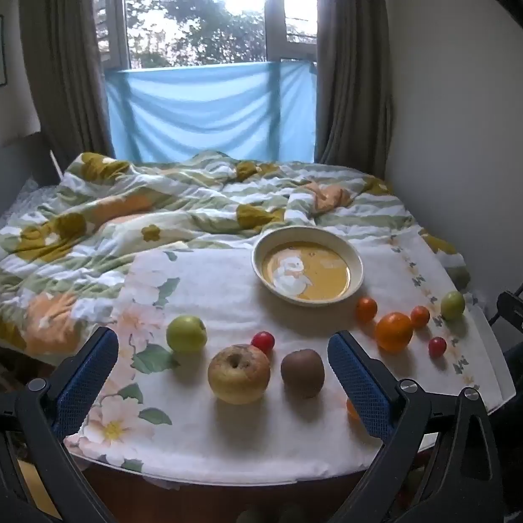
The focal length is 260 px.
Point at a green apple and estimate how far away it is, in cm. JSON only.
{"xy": [187, 335], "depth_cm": 31.7}
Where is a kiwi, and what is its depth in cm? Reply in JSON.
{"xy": [301, 369], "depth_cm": 27.5}
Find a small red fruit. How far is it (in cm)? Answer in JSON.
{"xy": [262, 341], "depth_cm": 32.7}
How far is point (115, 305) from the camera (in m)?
0.41
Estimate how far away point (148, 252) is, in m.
0.52
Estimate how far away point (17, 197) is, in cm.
102.8
